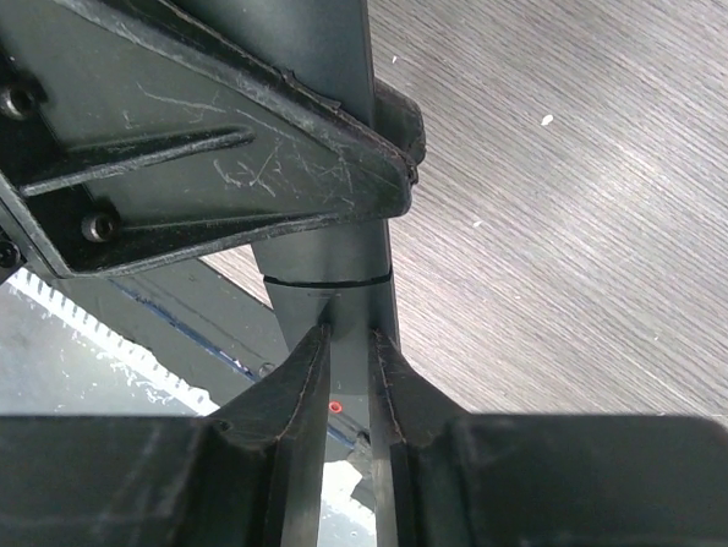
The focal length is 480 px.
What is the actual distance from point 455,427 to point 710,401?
30.4 centimetres

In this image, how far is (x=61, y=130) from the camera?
101 millimetres

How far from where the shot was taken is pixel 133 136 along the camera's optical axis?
3.94 inches

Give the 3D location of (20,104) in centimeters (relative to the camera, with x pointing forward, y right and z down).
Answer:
(9.3, -6.8, -3.3)

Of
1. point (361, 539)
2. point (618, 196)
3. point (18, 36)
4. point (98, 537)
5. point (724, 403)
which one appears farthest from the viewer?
point (361, 539)

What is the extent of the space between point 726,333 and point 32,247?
302mm

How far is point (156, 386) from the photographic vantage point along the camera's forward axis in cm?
37.9

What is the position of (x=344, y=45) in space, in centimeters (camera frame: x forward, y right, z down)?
(9.2, -0.4, -4.4)

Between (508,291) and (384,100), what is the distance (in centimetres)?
18.5

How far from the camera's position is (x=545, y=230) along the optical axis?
0.252m

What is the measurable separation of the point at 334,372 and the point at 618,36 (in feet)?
0.621

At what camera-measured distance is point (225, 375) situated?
13.92 inches

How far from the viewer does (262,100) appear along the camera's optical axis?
9.0 centimetres

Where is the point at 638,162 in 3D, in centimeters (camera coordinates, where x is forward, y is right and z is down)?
(22.8, 13.0, -5.3)

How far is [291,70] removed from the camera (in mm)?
95

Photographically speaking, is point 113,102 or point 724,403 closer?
point 113,102

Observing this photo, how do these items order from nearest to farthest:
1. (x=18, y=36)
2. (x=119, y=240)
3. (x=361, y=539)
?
1. (x=18, y=36)
2. (x=119, y=240)
3. (x=361, y=539)

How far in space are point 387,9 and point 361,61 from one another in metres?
0.159

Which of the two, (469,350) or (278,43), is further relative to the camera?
(469,350)

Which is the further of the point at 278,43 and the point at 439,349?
the point at 439,349

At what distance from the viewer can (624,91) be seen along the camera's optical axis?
0.713 feet

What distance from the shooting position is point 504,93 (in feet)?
0.756
